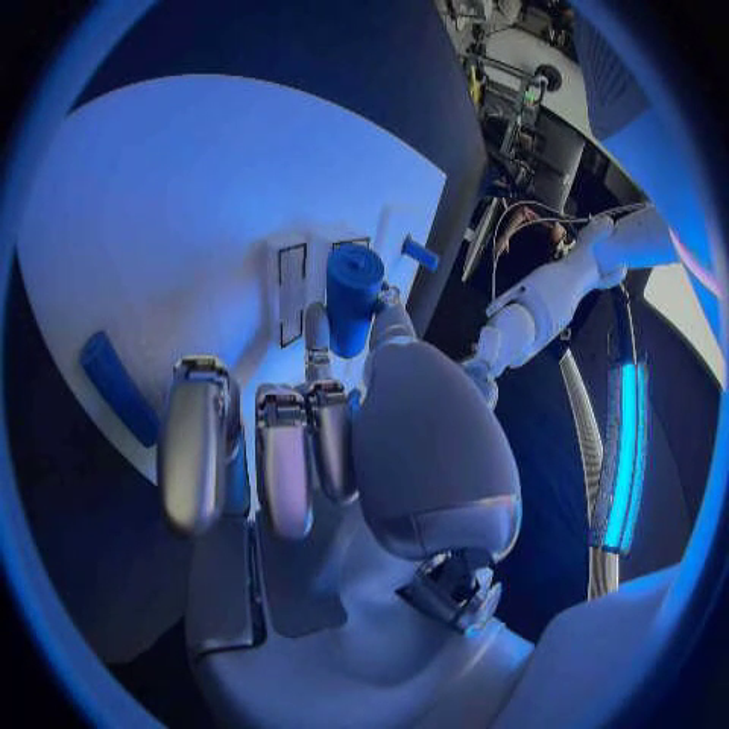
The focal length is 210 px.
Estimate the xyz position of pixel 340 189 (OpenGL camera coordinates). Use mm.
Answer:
(-12, 91, -114)

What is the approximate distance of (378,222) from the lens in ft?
0.539

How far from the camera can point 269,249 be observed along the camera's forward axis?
9.6 cm

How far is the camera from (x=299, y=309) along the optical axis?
126mm

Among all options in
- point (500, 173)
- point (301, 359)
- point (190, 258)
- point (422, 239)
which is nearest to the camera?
point (190, 258)

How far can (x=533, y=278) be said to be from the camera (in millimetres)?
296

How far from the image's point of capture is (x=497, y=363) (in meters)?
0.311

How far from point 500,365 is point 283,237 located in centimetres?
36.5

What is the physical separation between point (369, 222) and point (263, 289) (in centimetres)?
10.0

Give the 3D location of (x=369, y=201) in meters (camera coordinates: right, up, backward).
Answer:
(0.008, 0.102, -0.142)

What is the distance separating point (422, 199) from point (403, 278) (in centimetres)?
9.2

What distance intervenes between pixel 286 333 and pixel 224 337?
0.132 feet

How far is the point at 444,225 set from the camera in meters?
0.335

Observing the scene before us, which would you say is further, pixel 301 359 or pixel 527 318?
pixel 527 318

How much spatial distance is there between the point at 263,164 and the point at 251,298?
5.7cm

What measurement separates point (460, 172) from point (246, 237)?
381 millimetres

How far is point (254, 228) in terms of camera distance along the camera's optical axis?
0.085m

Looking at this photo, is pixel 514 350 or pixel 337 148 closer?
pixel 337 148

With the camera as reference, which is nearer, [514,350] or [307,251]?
[307,251]

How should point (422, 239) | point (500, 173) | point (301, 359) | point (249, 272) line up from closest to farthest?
point (249, 272)
point (301, 359)
point (422, 239)
point (500, 173)

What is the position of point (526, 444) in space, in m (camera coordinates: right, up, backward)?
(1.200, -0.467, -1.130)

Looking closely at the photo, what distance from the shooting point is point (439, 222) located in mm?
305

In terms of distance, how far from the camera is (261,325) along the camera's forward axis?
12.0 centimetres
